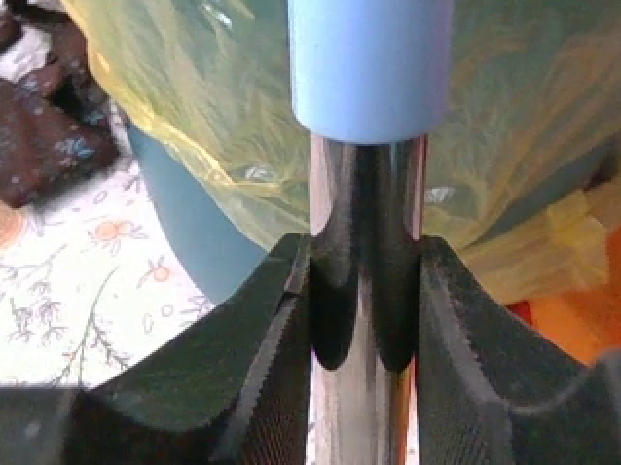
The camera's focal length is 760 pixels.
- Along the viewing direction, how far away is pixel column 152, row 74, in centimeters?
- ~20.7 cm
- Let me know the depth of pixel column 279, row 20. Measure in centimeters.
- ~15.9 cm
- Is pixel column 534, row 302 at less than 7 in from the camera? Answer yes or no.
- no
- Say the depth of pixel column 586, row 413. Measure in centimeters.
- ~4.1 cm
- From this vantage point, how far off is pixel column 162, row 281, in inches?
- ~16.3 in
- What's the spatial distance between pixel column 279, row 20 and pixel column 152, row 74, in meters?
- ~0.060 m
